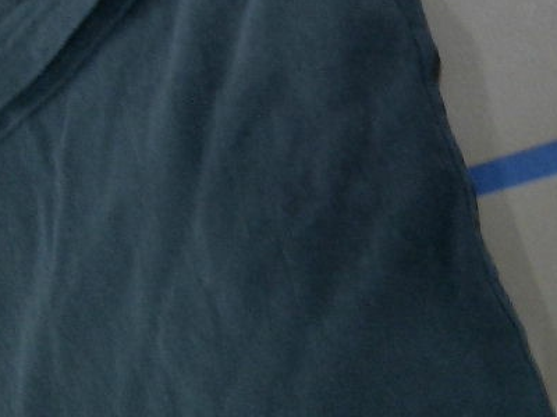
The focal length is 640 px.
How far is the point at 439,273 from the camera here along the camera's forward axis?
0.661ft

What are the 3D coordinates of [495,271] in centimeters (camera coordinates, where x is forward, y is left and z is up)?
(19.4, -6.6, -1.9)

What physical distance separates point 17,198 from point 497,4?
0.797ft

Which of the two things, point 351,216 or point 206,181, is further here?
point 206,181

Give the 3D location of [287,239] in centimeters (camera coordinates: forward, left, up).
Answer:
(22.4, -0.3, -1.1)

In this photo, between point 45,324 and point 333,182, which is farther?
point 45,324

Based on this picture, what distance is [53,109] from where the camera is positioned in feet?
0.990

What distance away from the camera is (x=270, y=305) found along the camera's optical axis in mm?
230

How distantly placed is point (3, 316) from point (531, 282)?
261 mm

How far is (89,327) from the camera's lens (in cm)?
30.0

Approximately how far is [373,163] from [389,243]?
2.7 cm

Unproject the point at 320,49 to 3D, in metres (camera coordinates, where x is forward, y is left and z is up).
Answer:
(0.210, -0.014, 0.053)

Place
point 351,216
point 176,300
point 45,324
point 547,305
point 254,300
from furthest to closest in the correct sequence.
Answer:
point 45,324
point 176,300
point 254,300
point 351,216
point 547,305

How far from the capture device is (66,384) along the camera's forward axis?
31.3 centimetres

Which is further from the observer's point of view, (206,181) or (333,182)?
(206,181)

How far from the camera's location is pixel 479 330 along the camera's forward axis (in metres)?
0.196

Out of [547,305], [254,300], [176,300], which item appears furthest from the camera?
[176,300]

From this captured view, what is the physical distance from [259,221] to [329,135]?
4.1 centimetres

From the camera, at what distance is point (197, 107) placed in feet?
0.796

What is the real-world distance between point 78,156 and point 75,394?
11.0cm

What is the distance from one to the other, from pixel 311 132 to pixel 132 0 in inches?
3.94

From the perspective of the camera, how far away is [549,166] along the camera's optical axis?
0.606 ft

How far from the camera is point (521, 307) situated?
0.194m
